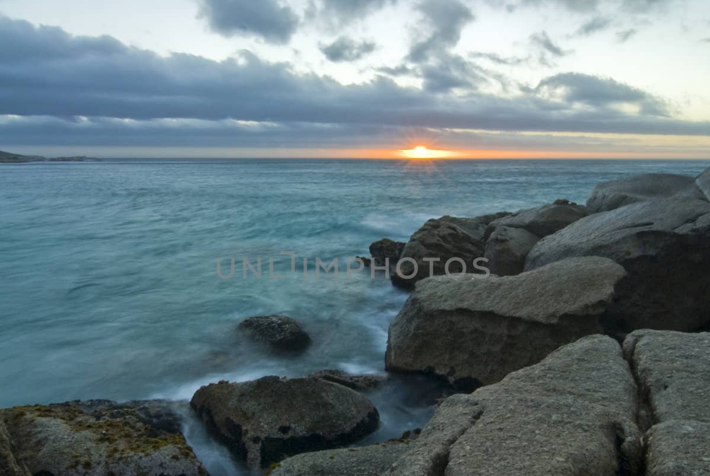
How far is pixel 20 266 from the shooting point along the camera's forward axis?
14.2m

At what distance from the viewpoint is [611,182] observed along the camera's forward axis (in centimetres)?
1217

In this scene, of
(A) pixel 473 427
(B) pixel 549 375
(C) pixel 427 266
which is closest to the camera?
(A) pixel 473 427

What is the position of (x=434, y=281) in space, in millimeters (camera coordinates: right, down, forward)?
(937, 519, 6638)

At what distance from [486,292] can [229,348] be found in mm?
3868

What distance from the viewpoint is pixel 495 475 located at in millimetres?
2517

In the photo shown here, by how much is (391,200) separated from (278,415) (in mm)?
26193

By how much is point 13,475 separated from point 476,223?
11.7 metres

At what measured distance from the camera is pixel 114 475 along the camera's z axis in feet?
12.2

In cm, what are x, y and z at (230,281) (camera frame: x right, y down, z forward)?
(-277, 99, 1242)

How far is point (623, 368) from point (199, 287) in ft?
31.3

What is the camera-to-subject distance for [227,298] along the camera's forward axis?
1097 cm

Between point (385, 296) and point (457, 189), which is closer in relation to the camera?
point (385, 296)

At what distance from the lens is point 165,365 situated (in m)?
7.55

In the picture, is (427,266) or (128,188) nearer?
(427,266)

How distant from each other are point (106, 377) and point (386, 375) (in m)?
3.75

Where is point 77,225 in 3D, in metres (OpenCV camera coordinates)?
(-10.66, -0.46, 21.56)

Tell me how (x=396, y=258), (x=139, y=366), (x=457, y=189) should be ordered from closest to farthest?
(x=139, y=366) → (x=396, y=258) → (x=457, y=189)

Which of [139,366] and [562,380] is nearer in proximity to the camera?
[562,380]

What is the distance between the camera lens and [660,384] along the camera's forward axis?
346 cm

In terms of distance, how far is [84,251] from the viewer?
16.3 metres

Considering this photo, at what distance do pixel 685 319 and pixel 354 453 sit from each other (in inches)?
174

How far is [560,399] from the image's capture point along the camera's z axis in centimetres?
328
